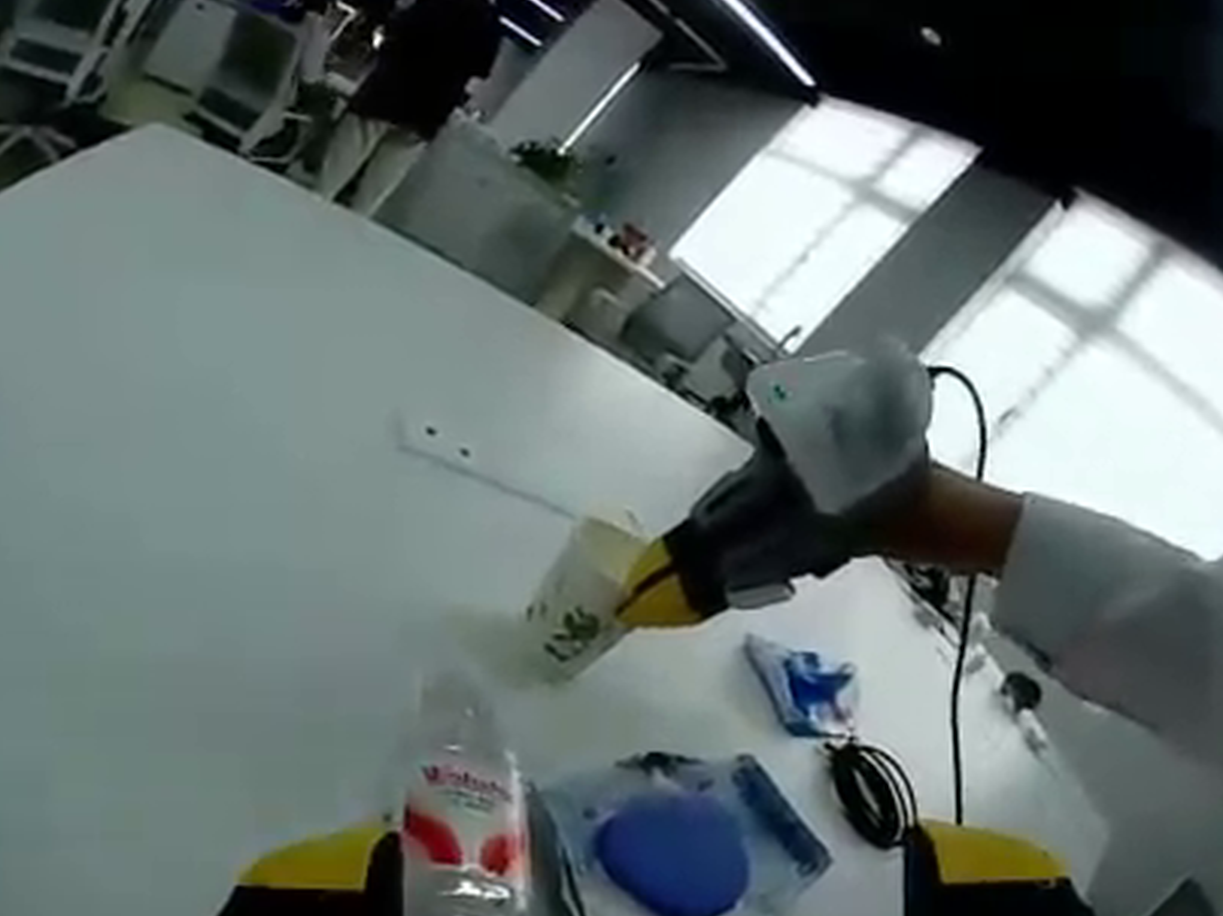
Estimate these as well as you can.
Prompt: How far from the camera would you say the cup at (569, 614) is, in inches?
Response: Approx. 14.1 inches.

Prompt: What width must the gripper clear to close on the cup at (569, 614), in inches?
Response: Approx. 2.0 inches.

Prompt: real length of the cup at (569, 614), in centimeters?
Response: Approx. 9.9 centimeters.

